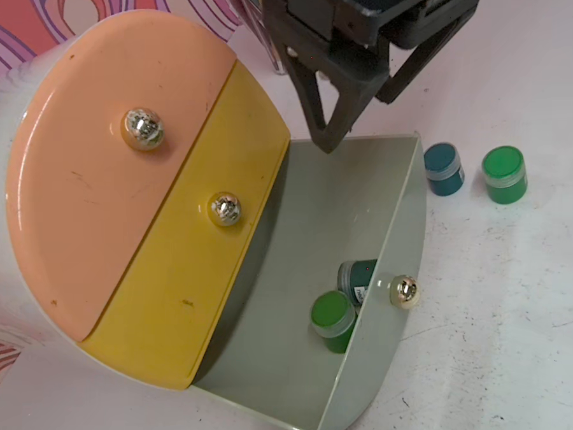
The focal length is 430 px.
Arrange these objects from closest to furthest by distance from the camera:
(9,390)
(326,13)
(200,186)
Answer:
1. (326,13)
2. (200,186)
3. (9,390)

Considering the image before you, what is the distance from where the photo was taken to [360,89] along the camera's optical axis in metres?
0.209

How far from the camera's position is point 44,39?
677 millimetres

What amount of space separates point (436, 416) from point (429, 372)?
0.101ft

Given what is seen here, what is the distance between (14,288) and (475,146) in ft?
1.208

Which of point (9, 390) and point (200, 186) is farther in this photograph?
point (9, 390)

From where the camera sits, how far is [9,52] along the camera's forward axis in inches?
25.48

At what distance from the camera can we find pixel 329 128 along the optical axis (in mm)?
258

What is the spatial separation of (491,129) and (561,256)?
0.489ft

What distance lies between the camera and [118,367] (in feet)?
0.849

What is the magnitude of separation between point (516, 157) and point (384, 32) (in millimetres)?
199

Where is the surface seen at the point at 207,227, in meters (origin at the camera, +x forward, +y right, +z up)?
(0.309, -0.052, -0.009)

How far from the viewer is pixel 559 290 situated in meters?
0.280

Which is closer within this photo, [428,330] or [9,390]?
[428,330]

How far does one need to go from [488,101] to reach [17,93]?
0.384 m

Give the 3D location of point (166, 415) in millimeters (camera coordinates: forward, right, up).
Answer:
(418, -111, -180)

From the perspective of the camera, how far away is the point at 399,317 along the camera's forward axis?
1.039 feet

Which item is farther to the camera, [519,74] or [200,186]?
[519,74]

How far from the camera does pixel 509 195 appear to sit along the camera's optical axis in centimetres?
33.5

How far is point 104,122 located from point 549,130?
0.350 m

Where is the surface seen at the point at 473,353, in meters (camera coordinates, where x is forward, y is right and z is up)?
(0.289, 0.138, -0.095)

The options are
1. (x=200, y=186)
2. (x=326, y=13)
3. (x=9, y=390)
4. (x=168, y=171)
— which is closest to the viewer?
(x=326, y=13)

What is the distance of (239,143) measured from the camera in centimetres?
33.7
